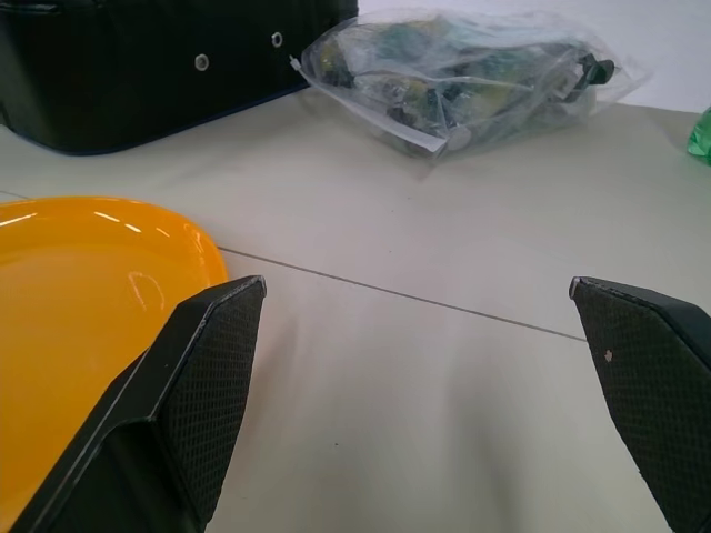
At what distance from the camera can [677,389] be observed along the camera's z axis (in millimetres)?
67

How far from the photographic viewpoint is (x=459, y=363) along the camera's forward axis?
193 millimetres

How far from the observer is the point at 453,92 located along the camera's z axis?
0.368m

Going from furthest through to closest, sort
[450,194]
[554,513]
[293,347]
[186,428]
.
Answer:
[450,194] > [293,347] > [554,513] > [186,428]

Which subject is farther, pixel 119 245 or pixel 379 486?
pixel 119 245

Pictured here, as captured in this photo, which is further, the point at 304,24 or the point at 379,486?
the point at 304,24

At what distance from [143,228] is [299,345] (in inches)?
4.62

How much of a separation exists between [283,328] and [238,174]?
0.565ft

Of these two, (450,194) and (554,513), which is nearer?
(554,513)

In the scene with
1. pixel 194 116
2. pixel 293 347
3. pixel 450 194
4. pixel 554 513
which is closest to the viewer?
pixel 554 513

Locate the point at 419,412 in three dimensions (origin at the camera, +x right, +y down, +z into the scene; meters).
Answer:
(0.027, 0.057, 0.172)

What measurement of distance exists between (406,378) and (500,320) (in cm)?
6.5

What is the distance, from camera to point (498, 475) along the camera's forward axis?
5.94 inches

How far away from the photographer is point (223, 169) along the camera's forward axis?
0.343 m

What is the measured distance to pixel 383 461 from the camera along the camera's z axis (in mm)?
154

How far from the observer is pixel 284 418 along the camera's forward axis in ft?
0.546

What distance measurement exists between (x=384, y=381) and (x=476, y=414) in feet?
0.126

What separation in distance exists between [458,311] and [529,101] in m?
0.269

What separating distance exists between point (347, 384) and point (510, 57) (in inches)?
13.17

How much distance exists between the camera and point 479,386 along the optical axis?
18.3 centimetres

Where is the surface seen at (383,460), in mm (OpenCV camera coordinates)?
(12, 69, 155)

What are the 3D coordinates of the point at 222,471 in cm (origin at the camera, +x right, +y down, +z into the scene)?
(-2.1, 3.4, 7.3)

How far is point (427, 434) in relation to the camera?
16.4 cm
